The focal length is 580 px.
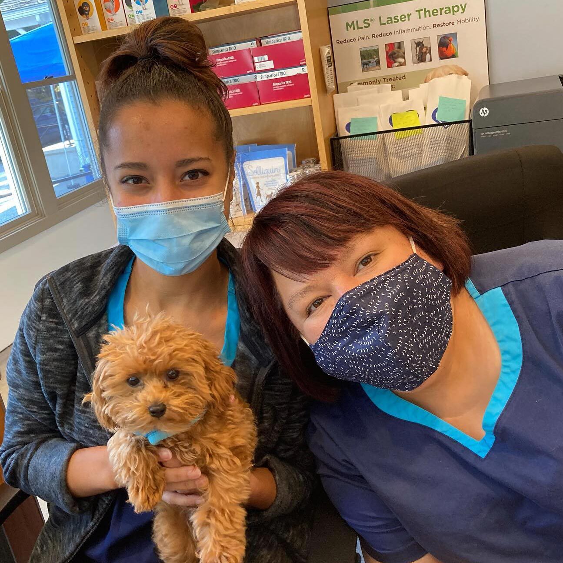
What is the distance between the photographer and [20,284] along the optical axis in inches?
188

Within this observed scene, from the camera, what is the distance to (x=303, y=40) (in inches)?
113

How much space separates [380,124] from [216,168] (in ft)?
6.07

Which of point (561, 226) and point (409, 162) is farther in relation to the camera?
point (409, 162)

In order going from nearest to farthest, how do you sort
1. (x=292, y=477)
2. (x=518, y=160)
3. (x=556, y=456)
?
1. (x=556, y=456)
2. (x=292, y=477)
3. (x=518, y=160)

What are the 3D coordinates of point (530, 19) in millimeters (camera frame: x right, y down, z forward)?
(1245, -1309, 2939)

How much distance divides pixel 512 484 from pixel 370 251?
0.54m

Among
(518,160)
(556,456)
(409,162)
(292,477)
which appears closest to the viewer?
(556,456)

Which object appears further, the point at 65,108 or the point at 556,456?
the point at 65,108

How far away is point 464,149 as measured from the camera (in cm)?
276

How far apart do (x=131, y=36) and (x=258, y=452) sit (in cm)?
105

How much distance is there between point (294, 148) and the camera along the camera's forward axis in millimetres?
3200

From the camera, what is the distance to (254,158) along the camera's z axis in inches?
124

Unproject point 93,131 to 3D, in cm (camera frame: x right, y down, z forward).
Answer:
(-80, -64, 250)

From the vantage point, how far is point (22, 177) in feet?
16.5

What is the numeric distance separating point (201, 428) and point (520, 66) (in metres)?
2.67

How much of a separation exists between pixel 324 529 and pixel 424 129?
209cm

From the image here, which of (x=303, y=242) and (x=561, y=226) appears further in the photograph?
(x=561, y=226)

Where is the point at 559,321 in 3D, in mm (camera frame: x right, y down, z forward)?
(573, 82, 1199)

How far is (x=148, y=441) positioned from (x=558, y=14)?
114 inches

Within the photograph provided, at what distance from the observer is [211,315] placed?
4.73ft

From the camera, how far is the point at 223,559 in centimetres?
117

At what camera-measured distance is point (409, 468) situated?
4.10 feet
